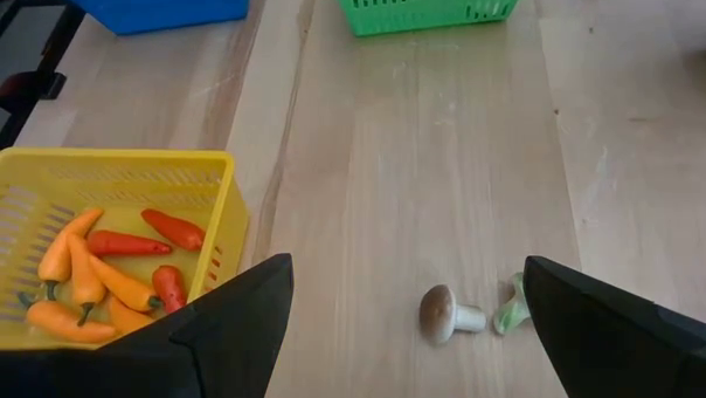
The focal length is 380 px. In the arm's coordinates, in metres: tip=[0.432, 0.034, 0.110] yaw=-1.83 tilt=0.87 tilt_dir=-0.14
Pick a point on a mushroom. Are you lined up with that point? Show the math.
Mushroom: at (445, 316)
Going straight down, the gripper lands at: (422, 334)
Gap right in the picture: about 0.012 m
Gap up in the picture: about 0.005 m
Picture right, in the arm's axes = (cos(yaw), sin(yaw)) = (cos(-1.83), sin(-1.83)) = (-0.256, -0.967)
Picture up, in the arm's axes = (-sin(yaw), cos(yaw)) = (0.967, -0.256)
Move = gap right * picture right + gap up * picture up = 0.012 * (-0.256, -0.967) + 0.005 * (0.967, -0.256) = (0.002, -0.013) m
Goal = tip + move = (0.432, 0.034) + (0.002, -0.013) = (0.434, 0.021) m
Distance to move = sqrt(0.002^2 + (-0.013)^2) = 0.013 m
Lined up (within 0.02 m)? 0.013 < 0.02, so yes
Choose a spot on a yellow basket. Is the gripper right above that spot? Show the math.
Yellow basket: at (59, 182)
Going straight down, the gripper lands at: (422, 334)
Gap right in the picture: about -0.223 m
Gap up in the picture: about 0.090 m
Picture right, in the arm's axes = (cos(yaw), sin(yaw)) = (cos(-1.83), sin(-1.83)) = (-0.256, -0.967)
Picture up, in the arm's axes = (-sin(yaw), cos(yaw)) = (0.967, -0.256)
Move = gap right * picture right + gap up * picture up = -0.223 * (-0.256, -0.967) + 0.090 * (0.967, -0.256) = (0.144, 0.193) m
Goal = tip + move = (0.432, 0.034) + (0.144, 0.193) = (0.576, 0.227) m
Distance to move = sqrt(0.144^2 + 0.193^2) = 0.241 m
Lined up (within 0.02 m)? 0.241 >= 0.02, so no
